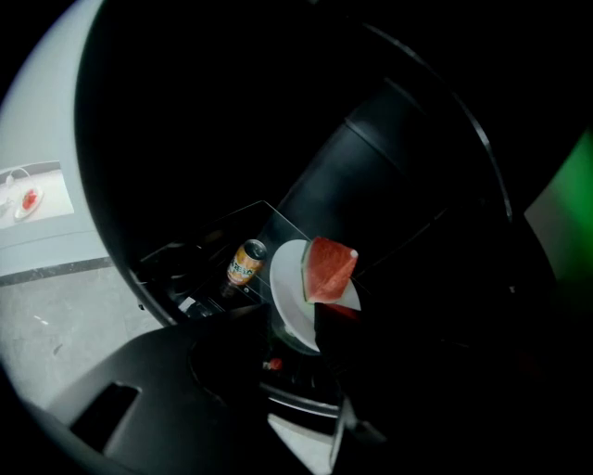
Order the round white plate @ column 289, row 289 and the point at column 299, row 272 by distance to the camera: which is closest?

the round white plate @ column 289, row 289

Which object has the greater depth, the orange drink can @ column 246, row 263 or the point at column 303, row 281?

the orange drink can @ column 246, row 263

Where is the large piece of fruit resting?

It is on a white plate.

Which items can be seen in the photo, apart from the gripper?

Watermelon, white plates, a drink can

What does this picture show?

A dim wide-angle view past a dark gripper shows a piece of watermelon on a white plate and a drink can inside a dark, rounded space.

